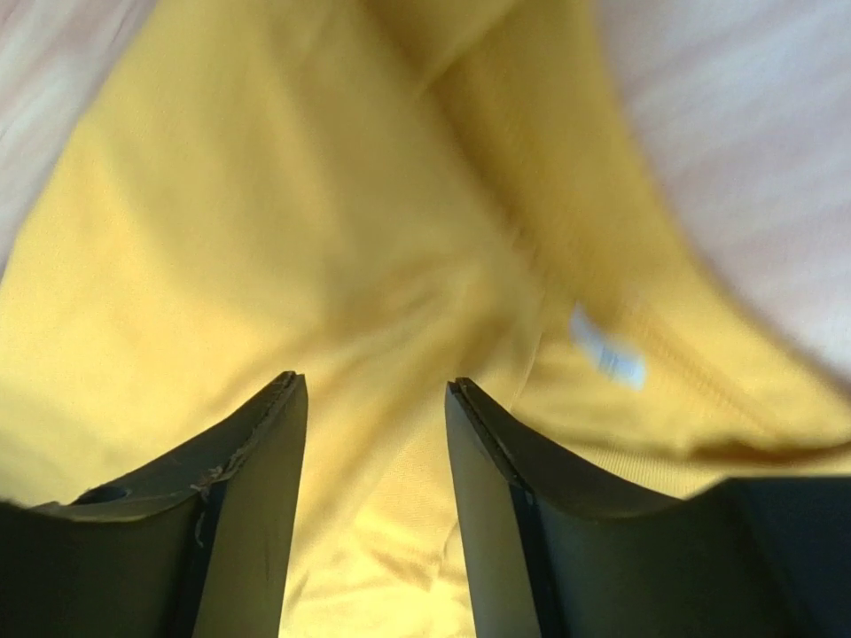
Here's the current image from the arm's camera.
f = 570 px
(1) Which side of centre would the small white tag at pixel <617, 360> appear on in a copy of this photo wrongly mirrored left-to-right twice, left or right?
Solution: Right
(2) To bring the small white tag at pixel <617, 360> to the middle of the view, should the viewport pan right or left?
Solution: Right
